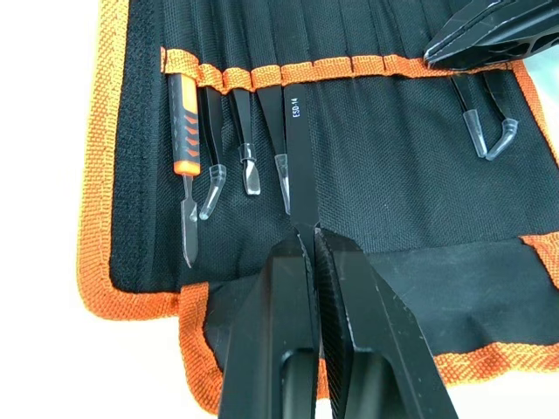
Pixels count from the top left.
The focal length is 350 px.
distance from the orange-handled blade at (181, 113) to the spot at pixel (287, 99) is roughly 4.6 centimetres
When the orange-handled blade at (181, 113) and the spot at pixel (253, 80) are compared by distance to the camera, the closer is the orange-handled blade at (181, 113).
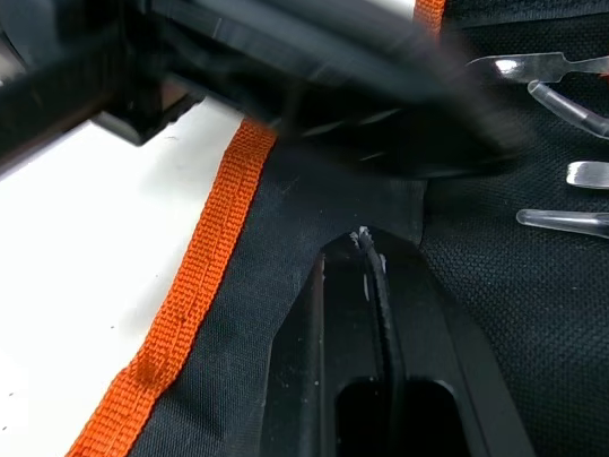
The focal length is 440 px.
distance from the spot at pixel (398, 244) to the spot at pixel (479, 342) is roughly 2.7 centimetres
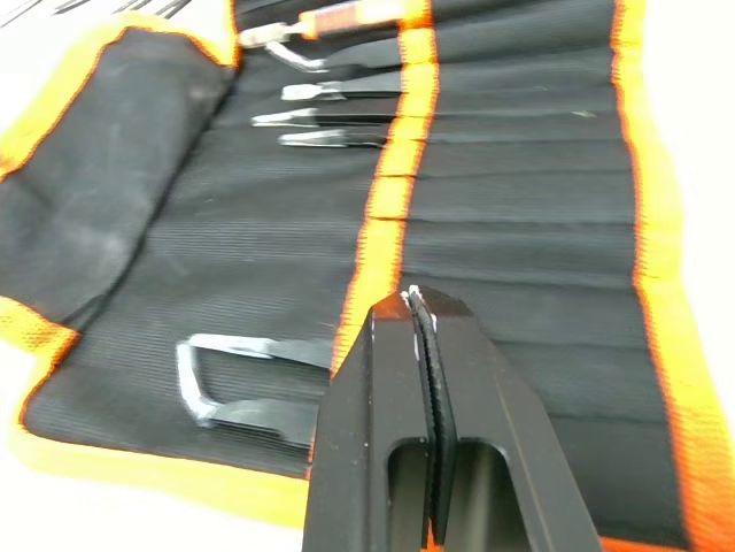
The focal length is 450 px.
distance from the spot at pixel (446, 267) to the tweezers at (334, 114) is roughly 8.1 centimetres
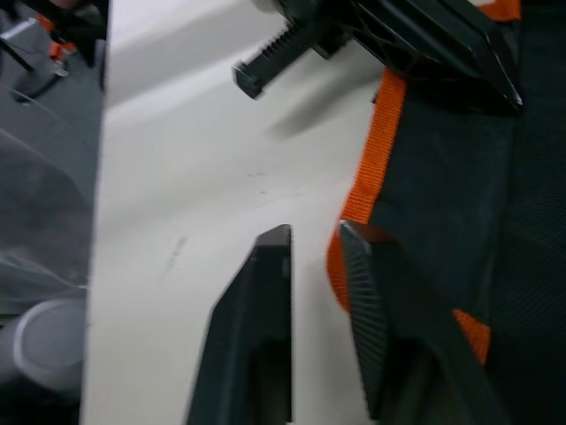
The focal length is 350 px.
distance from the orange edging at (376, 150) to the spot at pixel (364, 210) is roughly 2.7 centimetres
